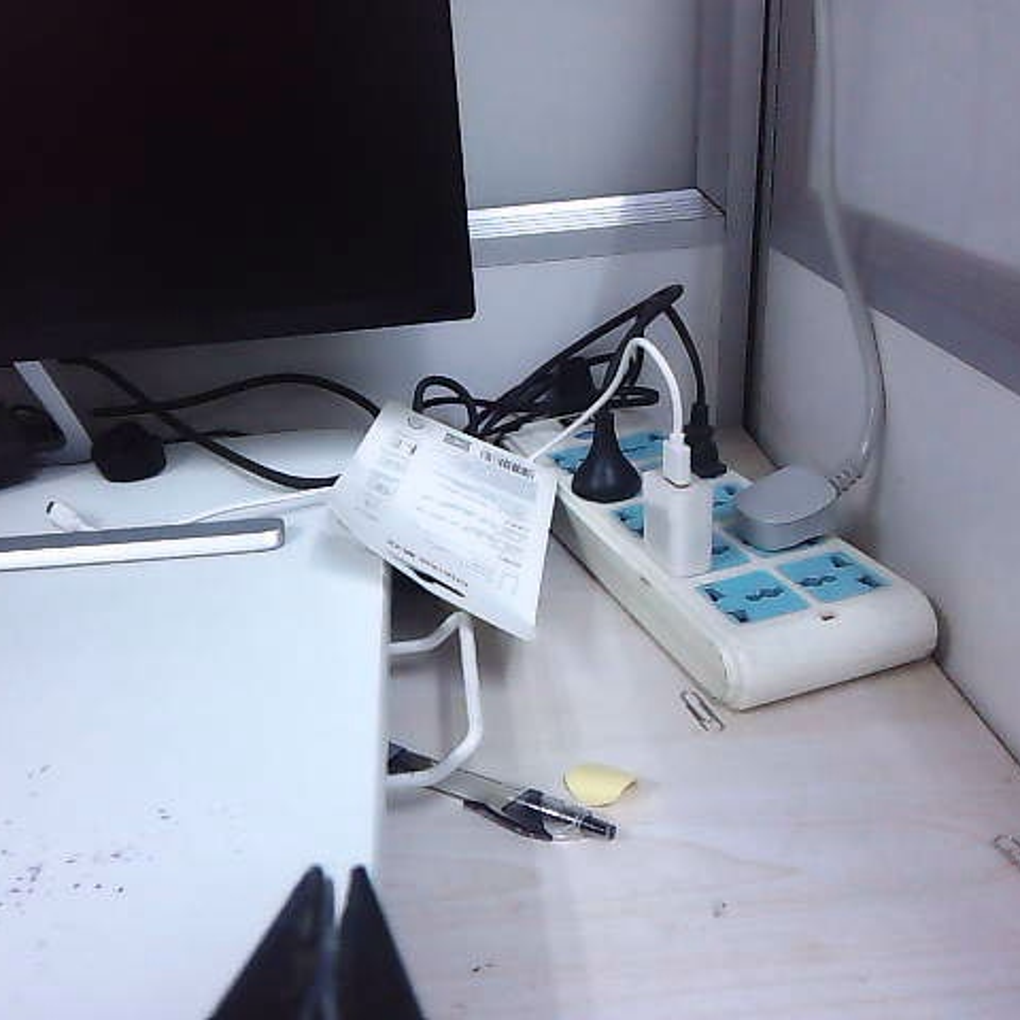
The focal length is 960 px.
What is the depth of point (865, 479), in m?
0.489
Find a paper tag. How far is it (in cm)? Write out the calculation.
Location: (449, 517)
Opposite edges: (351, 463), (543, 559)
Span in pixels = sqrt((543 - 351)^2 + (559 - 463)^2) = 215 px
Actual span ≈ 10.7 cm
Distance = focal length * actual span / span in pixels = 960 * 10.7 / 215 = 47.8 cm
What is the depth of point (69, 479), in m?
0.551
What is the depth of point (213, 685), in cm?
35.8
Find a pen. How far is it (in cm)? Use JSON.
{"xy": [513, 804], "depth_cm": 36.9}
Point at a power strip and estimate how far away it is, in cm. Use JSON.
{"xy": [736, 576], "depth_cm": 43.7}
